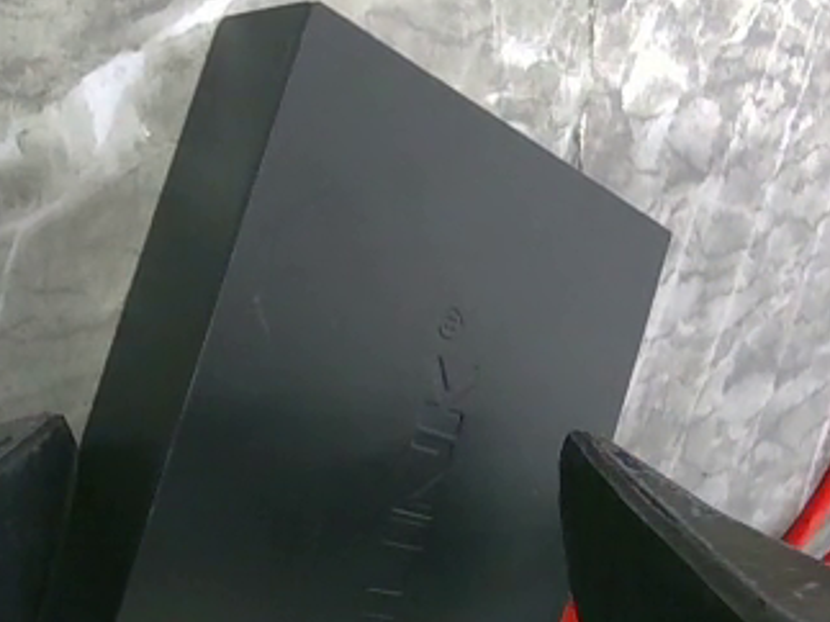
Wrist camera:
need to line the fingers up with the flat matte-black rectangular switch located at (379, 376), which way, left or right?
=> Right!
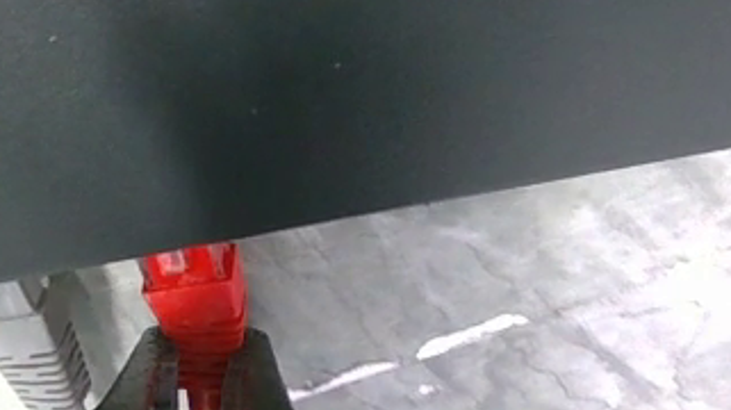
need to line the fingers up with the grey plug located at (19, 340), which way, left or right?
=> Left!
